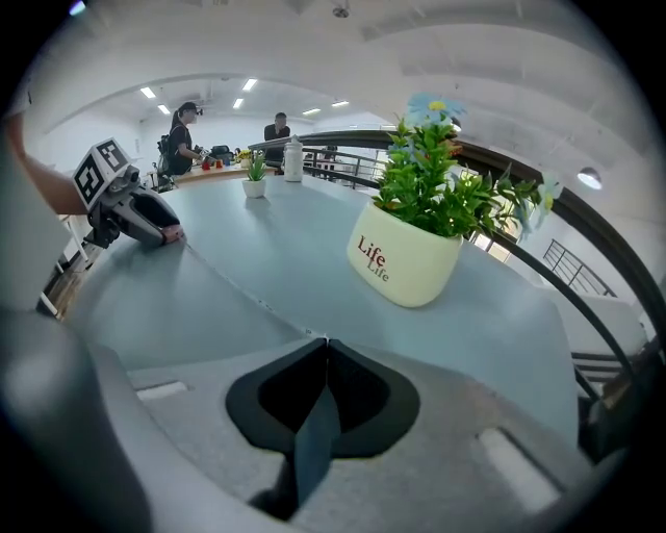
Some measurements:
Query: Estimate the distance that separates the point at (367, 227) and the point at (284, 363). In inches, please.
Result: I get 5.4 inches.
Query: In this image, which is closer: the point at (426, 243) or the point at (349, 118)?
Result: The point at (426, 243) is closer.
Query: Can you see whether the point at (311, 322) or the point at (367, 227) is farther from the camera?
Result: The point at (367, 227) is more distant.
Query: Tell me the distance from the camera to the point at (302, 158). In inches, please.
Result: Roughly 23.3 inches.
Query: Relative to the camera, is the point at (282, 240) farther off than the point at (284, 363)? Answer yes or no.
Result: yes
